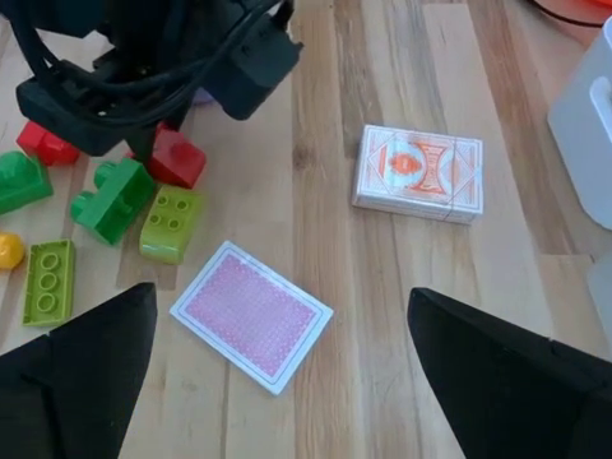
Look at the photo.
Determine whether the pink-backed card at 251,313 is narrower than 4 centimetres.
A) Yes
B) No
B)
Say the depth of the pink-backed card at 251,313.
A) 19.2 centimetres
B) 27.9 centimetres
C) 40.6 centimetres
B)
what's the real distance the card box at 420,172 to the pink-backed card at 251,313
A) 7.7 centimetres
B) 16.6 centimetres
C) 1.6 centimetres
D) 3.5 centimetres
B)
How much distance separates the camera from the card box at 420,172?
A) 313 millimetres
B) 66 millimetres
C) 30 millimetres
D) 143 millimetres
A)
